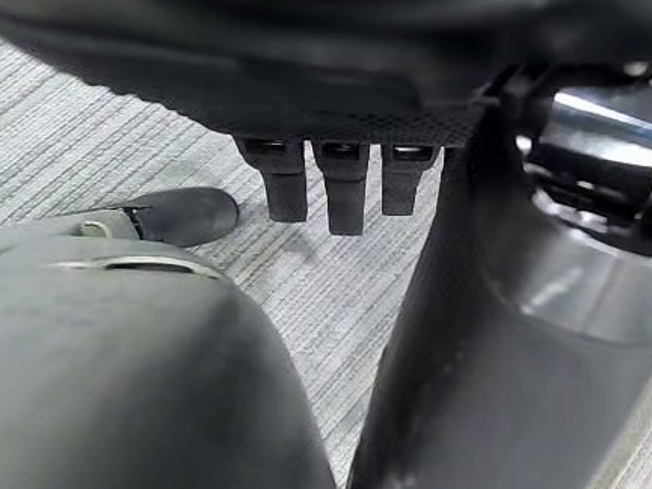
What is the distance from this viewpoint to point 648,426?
2.732 ft

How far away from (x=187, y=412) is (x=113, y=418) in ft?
0.05

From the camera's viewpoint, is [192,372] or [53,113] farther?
[53,113]

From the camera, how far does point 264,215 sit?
646 millimetres

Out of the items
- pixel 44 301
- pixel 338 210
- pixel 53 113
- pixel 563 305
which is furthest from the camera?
pixel 53 113

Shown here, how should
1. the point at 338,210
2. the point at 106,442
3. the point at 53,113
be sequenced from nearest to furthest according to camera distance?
the point at 106,442, the point at 338,210, the point at 53,113

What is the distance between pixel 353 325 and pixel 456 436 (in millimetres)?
633

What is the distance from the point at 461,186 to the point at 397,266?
2.124ft

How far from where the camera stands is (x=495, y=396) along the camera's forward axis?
59 mm

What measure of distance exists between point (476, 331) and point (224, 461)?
85 millimetres

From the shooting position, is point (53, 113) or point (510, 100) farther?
point (53, 113)

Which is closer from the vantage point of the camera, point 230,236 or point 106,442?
point 106,442

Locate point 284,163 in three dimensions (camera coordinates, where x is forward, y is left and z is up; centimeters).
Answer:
(14.8, 1.3, 2.6)

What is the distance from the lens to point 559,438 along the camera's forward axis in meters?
0.06

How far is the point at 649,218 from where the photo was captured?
5.0cm

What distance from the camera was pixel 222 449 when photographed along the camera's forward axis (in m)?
0.12

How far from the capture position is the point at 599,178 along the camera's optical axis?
5.0 centimetres

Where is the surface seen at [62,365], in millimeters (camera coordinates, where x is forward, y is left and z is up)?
(138, 69, -32)

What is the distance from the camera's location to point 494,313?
55 millimetres

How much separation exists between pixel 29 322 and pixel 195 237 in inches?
15.95

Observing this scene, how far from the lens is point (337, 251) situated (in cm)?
67.4

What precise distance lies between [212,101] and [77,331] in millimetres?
105

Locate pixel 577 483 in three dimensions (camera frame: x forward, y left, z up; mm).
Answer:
(65, -37, -36)
